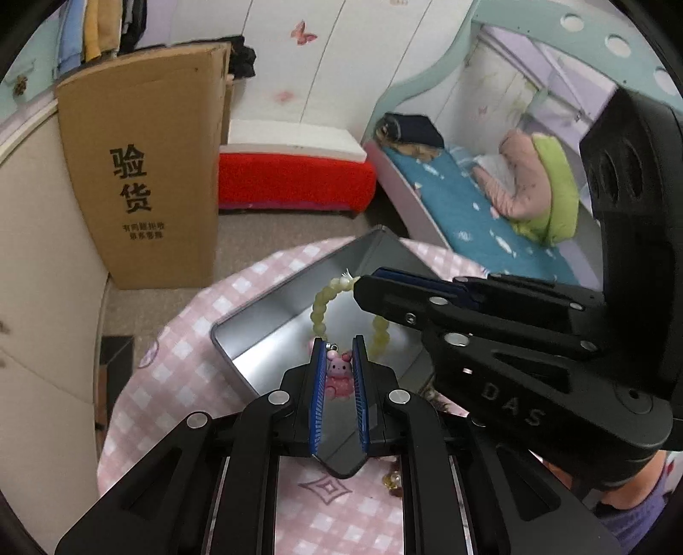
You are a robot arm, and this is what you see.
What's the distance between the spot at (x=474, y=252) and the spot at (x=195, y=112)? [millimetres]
975

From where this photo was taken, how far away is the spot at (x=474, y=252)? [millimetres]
879

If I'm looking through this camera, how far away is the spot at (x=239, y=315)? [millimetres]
129

